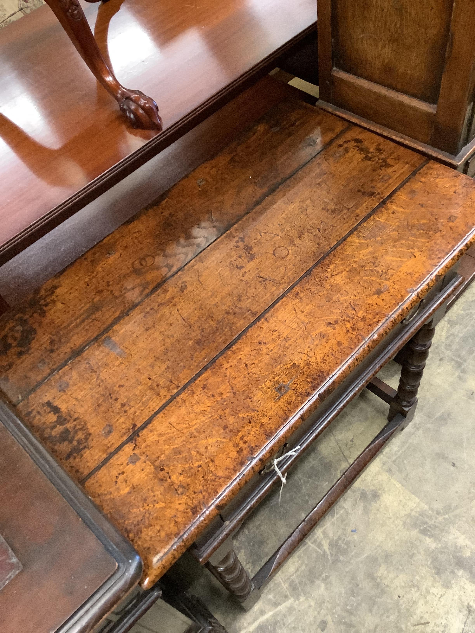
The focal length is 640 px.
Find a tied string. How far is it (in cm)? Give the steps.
Location: (278, 471)
Endpoints: (278, 504), (296, 446)
Size in the image = sqrt((296 - 278)**2 + (504 - 446)**2) = 61 px
Real size ~ 9.3 cm
Depth = focal length * real size / size in the image = 640 * 9.3 / 61 = 97.6 cm
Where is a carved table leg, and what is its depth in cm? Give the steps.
Location: (412, 372)
Endpoints: (391, 419), (431, 320)
Size in the image = sqrt((431 - 391)**2 + (419 - 320)**2) = 107 px
Real size ~ 21.3 cm
Depth = focal length * real size / size in the image = 640 * 21.3 / 107 = 127.4 cm
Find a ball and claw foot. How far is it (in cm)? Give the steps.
Location: (140, 110)
Endpoints: (123, 93), (161, 130)
Size in the image = sqrt((161 - 123)**2 + (130 - 93)**2) = 53 px
Real size ~ 9.2 cm
Depth = focal length * real size / size in the image = 640 * 9.2 / 53 = 111.1 cm
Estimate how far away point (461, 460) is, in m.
1.433
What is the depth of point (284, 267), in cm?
101.1
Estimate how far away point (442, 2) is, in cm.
94.1
